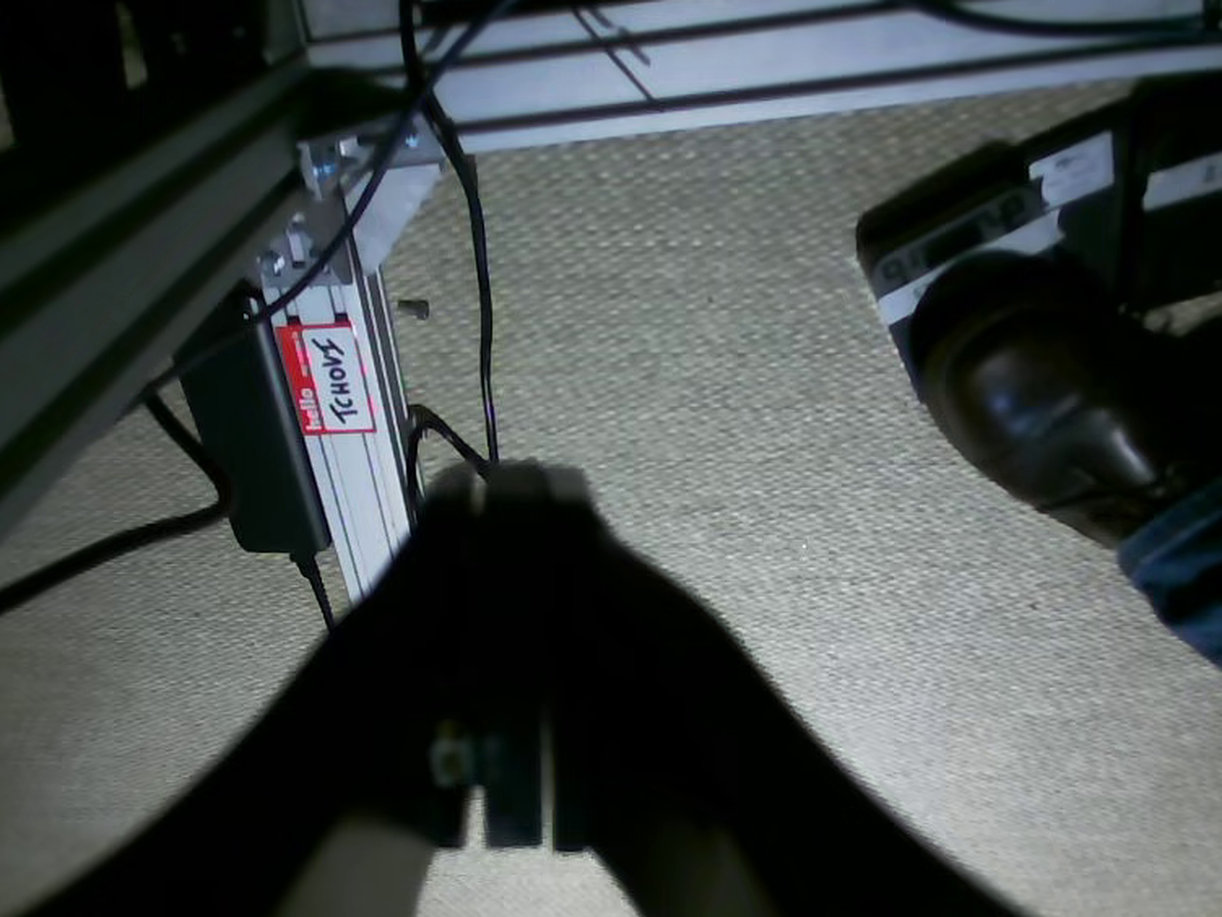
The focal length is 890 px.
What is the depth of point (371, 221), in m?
0.49
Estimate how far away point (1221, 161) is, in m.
0.46
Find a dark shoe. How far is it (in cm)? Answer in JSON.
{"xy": [1045, 374], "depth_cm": 46.8}
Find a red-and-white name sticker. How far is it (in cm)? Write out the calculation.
Pixel: (324, 366)
Edge pixels: (314, 325), (340, 431)
Apparent size = √((340 - 314)² + (431 - 325)²) = 109 px
Real size ≈ 6.6 cm
Depth = focal length · real size / apparent size = 890 · 6.6 / 109 = 53.9 cm
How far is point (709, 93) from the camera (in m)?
0.44
